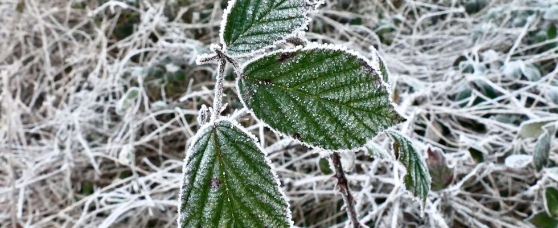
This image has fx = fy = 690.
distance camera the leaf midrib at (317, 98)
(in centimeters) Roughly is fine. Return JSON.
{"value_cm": 25}
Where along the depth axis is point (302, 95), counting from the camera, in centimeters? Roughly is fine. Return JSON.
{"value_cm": 25}
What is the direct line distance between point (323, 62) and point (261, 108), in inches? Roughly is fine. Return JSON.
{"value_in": 1}
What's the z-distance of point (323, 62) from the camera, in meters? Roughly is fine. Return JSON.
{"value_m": 0.25}
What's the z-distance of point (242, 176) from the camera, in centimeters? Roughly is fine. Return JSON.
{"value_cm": 24}
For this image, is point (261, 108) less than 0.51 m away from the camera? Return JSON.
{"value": true}
